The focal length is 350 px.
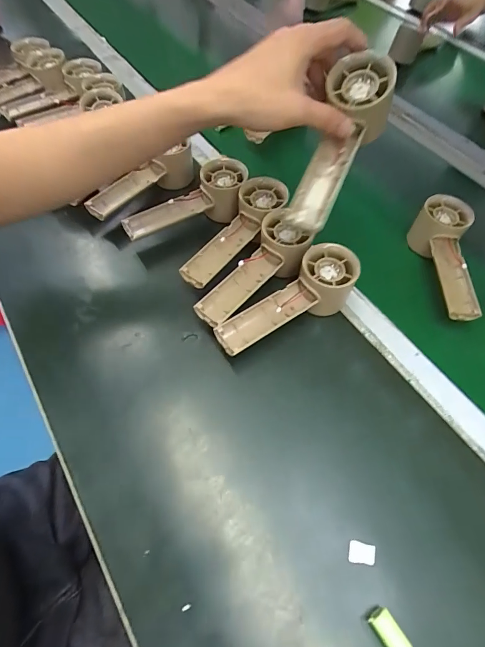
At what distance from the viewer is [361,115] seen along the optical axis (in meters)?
0.301

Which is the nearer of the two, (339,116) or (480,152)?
(339,116)

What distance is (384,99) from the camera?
11.66 inches

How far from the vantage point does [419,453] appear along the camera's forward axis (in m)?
0.313

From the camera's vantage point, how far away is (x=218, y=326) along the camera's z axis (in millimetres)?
339

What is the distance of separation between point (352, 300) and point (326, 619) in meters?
0.285

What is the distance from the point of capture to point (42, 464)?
462 millimetres

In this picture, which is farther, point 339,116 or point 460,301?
point 460,301

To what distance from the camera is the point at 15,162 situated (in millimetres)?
340

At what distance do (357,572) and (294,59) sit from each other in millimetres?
394

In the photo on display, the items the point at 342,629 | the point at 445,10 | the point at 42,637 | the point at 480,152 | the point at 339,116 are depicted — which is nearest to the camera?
the point at 342,629

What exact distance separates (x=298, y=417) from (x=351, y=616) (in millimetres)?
142

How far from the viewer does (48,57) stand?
1.788 feet

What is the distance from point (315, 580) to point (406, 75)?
990 millimetres

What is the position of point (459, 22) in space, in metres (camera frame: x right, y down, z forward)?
(0.487, -0.677, 0.780)

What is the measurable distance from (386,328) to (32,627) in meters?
0.459

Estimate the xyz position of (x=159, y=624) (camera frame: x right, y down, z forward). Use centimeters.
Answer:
(-5.8, 21.0, 25.0)

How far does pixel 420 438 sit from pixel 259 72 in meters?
0.336

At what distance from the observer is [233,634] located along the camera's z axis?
0.247 meters

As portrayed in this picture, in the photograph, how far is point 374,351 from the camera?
37.1 cm

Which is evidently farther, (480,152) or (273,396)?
(480,152)

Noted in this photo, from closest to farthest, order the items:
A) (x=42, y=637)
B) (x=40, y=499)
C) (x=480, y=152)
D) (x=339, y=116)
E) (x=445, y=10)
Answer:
(x=339, y=116), (x=42, y=637), (x=40, y=499), (x=480, y=152), (x=445, y=10)

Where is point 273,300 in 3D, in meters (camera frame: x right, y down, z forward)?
(0.032, -0.024, 0.361)
